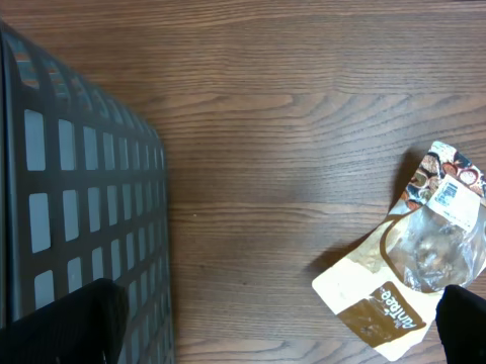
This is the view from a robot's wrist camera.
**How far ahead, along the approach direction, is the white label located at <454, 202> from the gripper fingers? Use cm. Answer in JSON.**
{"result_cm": 20.9}

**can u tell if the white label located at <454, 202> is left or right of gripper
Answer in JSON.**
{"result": "right"}

